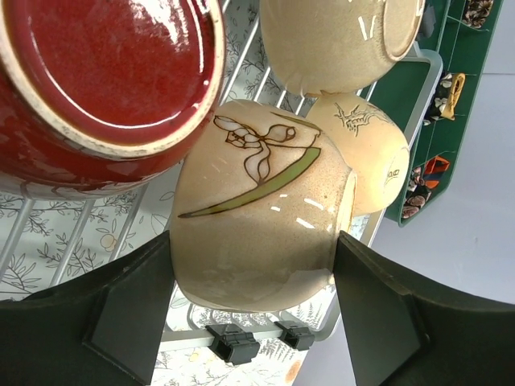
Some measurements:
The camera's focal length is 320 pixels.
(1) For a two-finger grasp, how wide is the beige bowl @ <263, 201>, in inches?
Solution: Probably around 3 in.
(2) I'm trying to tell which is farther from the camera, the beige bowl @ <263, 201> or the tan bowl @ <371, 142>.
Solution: My answer is the tan bowl.
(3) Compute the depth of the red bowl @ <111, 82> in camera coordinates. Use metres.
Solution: Maybe 0.08 m.
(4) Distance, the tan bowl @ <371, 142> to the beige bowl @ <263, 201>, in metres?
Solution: They're about 0.14 m apart.
